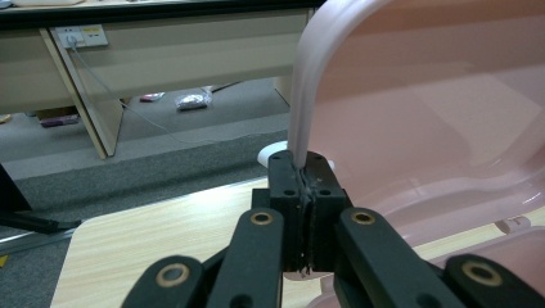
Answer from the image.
Q: Which of these is closer to the viewer: point [216, 108] or point [241, 166]? Reply in plain English.
A: Point [241, 166] is closest.
Q: Range to the floor at pixel [161, 137]? Use m. Reply in plain English.
A: Its depth is about 1.67 m.
Q: Camera distance of point [90, 180]? Use m. Reply in plain English.
A: The depth is 1.37 m.
Q: Distance of point [116, 16] from the lens? Use m. Reply in plain English.
A: The camera is 0.79 m from point [116, 16].
